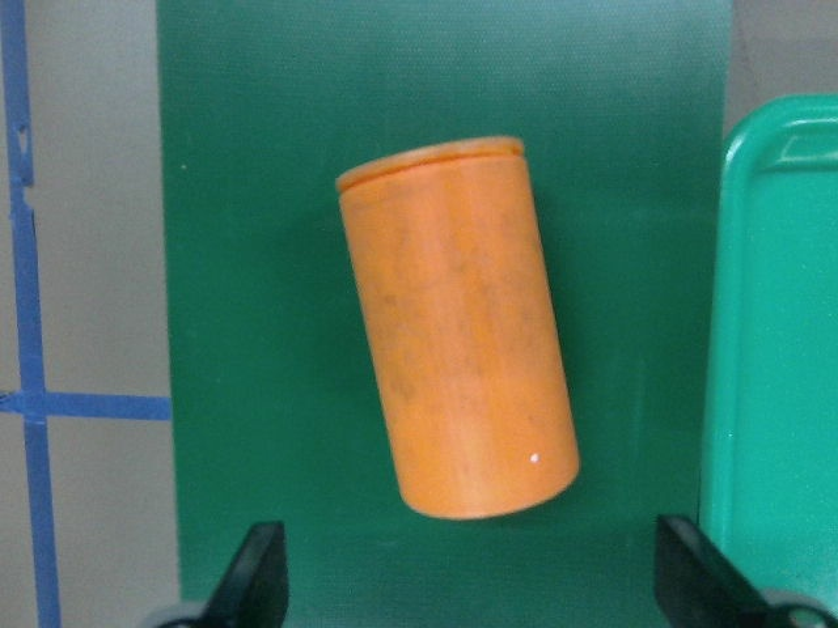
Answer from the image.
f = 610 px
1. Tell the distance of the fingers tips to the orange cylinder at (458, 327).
Approximately 61 mm.
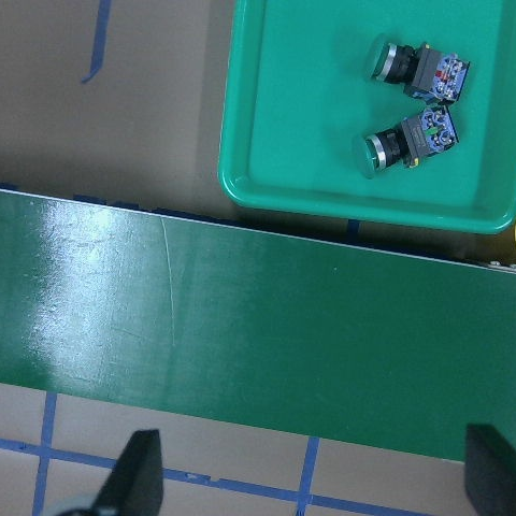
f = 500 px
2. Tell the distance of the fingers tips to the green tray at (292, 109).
Approximately 329 mm.
